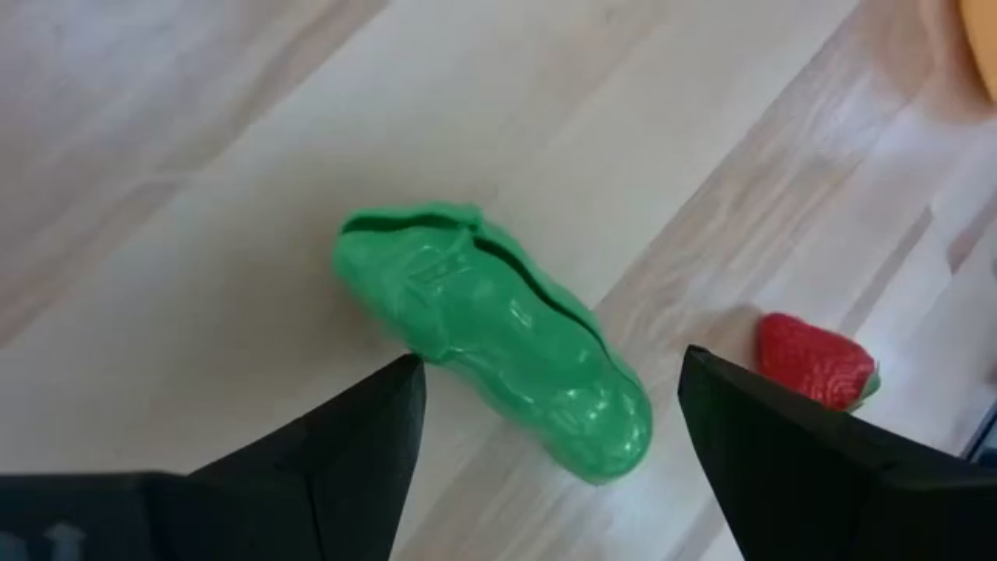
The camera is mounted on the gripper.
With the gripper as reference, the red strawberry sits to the right.
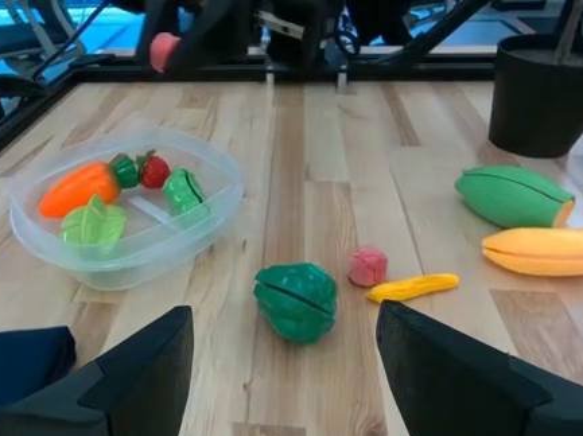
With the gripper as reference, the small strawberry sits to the left.
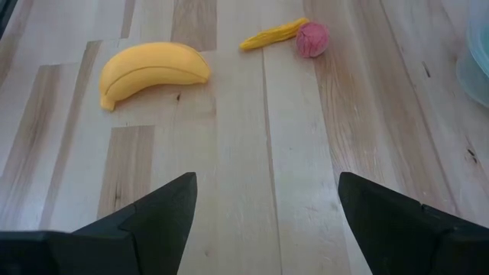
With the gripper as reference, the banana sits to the left.
